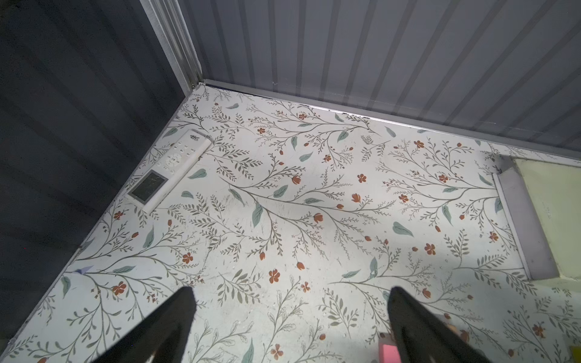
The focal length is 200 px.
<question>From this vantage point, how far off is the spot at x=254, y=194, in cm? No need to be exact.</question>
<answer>~34 cm</answer>
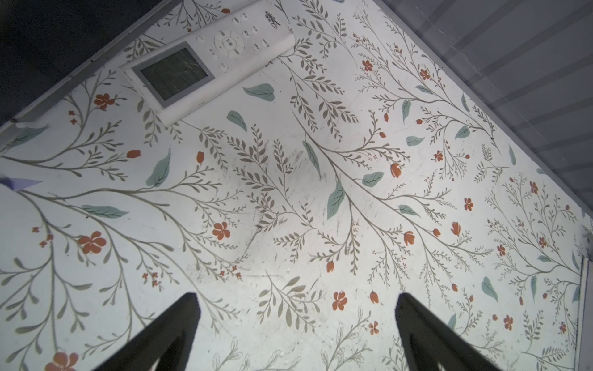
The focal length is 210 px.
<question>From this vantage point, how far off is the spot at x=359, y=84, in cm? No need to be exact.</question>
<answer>~25 cm</answer>
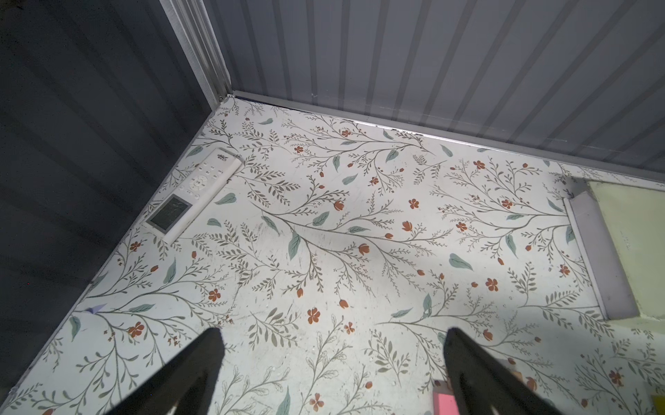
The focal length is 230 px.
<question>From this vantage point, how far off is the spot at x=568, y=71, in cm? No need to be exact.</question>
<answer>~34 cm</answer>
